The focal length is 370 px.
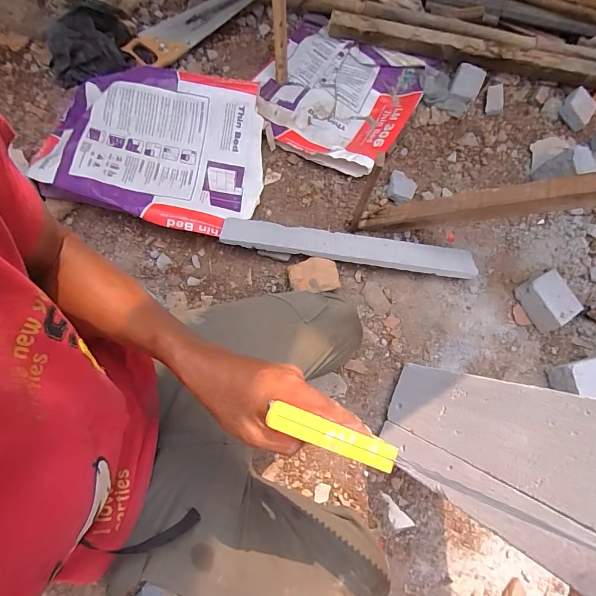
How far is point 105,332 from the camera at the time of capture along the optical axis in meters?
0.382

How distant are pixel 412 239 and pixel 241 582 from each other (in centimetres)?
76.1

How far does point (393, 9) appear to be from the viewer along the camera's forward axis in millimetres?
1006

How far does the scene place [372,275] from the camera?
35.12 inches

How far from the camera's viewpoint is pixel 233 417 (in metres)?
0.316

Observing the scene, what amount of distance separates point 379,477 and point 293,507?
32.9cm

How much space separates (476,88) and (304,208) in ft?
1.937

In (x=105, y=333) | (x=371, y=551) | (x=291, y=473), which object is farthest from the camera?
(x=291, y=473)

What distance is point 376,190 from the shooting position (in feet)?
3.114

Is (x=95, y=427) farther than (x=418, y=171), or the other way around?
(x=418, y=171)

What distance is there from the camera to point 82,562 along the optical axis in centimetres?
42.5

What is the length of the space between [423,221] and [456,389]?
380mm

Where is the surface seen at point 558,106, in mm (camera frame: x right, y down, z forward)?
(703, -518, 1006)

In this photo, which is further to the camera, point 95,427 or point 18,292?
point 95,427

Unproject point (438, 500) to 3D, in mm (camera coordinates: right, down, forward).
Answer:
(287, 414, 763)

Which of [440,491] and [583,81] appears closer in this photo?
[440,491]

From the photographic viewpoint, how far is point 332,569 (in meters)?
0.484

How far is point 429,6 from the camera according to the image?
1043 mm

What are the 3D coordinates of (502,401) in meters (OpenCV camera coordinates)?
(0.303, 0.152, 0.550)

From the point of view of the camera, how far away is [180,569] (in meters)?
0.451

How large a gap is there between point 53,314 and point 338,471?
68.1cm

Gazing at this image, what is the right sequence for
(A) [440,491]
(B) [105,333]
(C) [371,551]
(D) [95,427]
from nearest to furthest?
(D) [95,427] < (B) [105,333] < (C) [371,551] < (A) [440,491]

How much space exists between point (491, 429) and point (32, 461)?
554 mm
